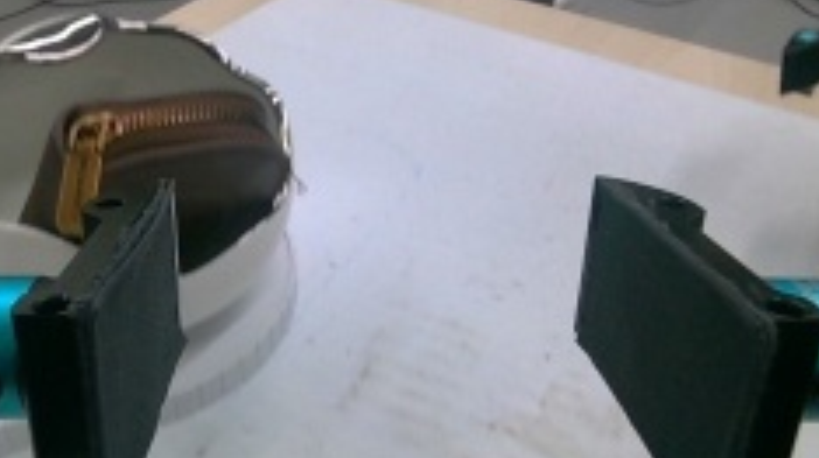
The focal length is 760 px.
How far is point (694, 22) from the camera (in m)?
2.127
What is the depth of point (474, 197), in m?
0.420
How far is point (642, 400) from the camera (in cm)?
9.2
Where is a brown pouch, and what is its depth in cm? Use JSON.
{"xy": [194, 138], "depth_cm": 23.2}
